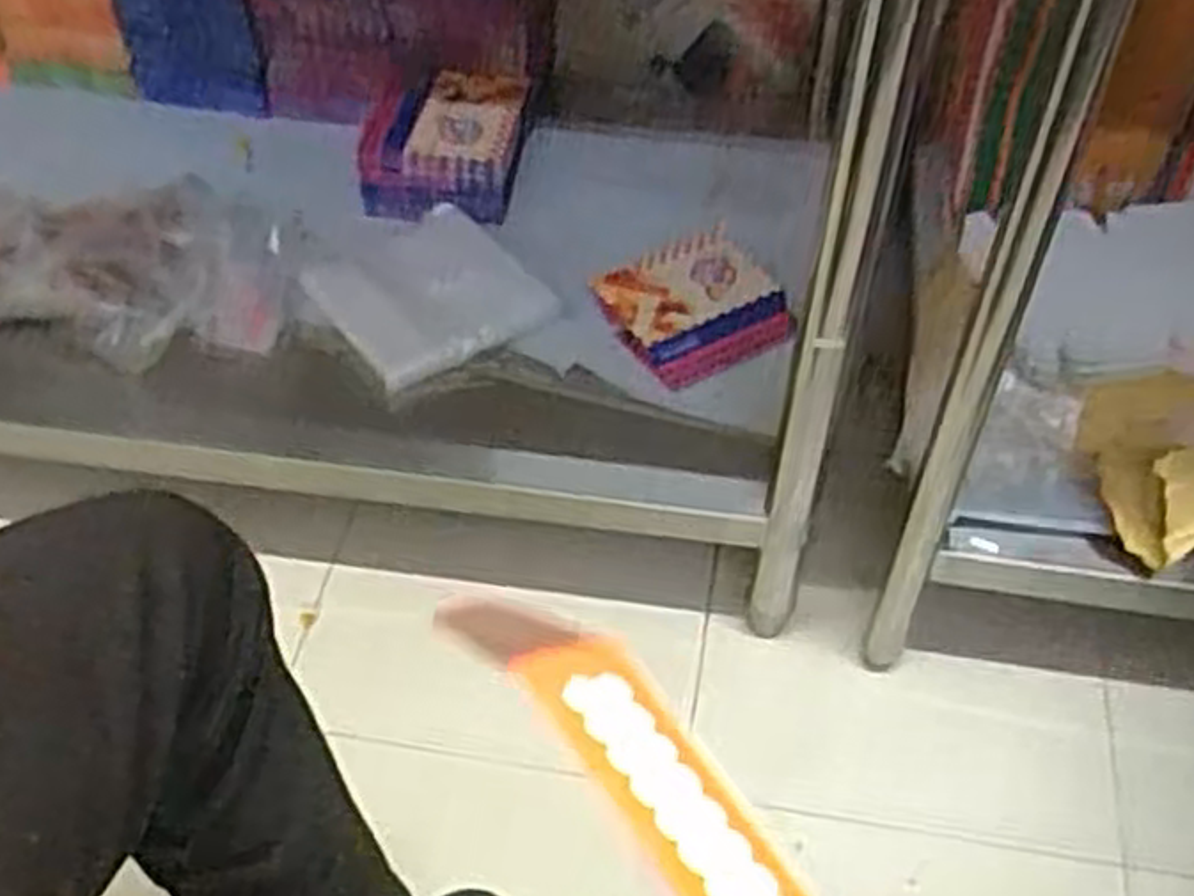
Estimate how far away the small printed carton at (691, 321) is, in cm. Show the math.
Edge pixels: (620, 344), (768, 274)
Actual size: about 17.0 cm
Apparent size = sqrt((768 - 620)^2 + (344 - 274)^2) = 164 px
Focal length: about 1250 px
Depth = focal length * actual size / apparent size = 1250 * 17.0 / 164 = 129.6 cm
